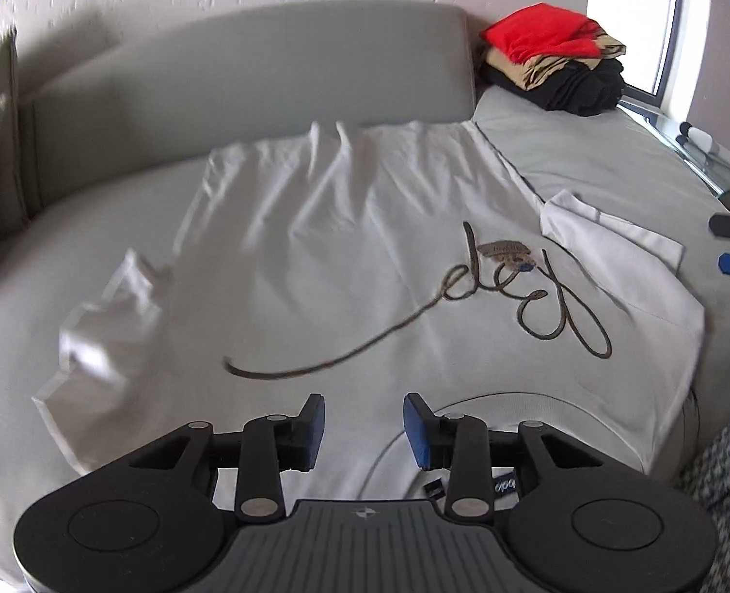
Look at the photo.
- Along the viewing direction, how far away is the grey sofa located at (583, 159) (cm)?
- Close to 37.9 centimetres.
- nearer the camera? the spot at (132, 78) or the white T-shirt located at (345, 266)
- Going with the white T-shirt located at (345, 266).
- What's the camera's distance to the spot at (675, 277) (cm)?
- I'd say 23.0 centimetres.
- From this vantage point, how far off is the spot at (322, 177) (cm)?
- About 41.0 centimetres.
- What's the length of the vector from the white T-shirt located at (345, 266) to the grey sofa located at (583, 159) (cm)?
- 34.6 centimetres or so.
- The spot at (285, 98) closer than 100 centimetres to the lens? True or false?
- True.
- Out of the spot at (464, 374) and the spot at (372, 163), which is closer in?
- Pretty sure it's the spot at (464, 374).
- How far does the camera sit from the spot at (523, 39) (cm)?
- Close to 45.9 centimetres.
